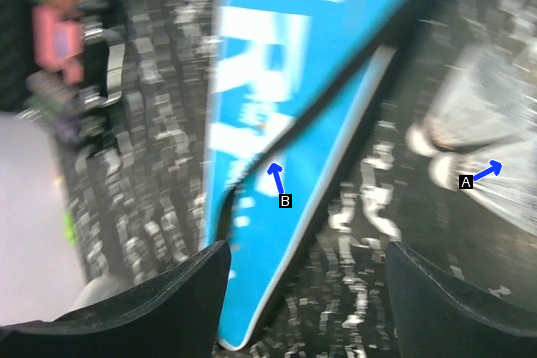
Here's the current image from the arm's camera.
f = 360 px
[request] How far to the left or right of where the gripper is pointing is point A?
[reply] right 13.3 centimeters
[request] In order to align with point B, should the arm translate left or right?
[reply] left
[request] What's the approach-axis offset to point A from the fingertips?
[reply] 10.2 centimeters
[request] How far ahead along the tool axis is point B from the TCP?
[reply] 18.2 centimeters
